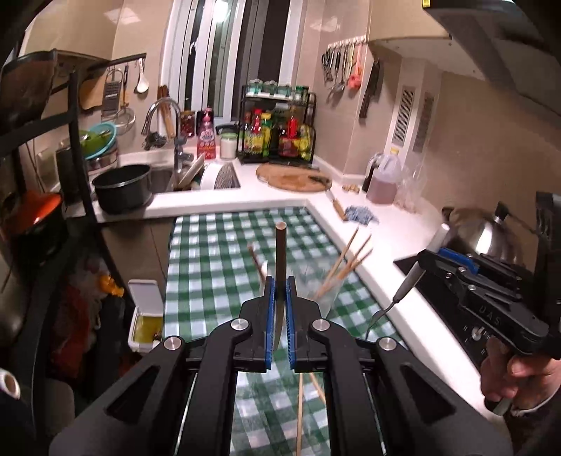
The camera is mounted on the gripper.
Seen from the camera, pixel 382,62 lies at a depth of 65.8 centimeters.
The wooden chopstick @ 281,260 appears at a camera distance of 11.9 centimeters.
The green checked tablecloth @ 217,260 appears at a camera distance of 55.3 centimeters.
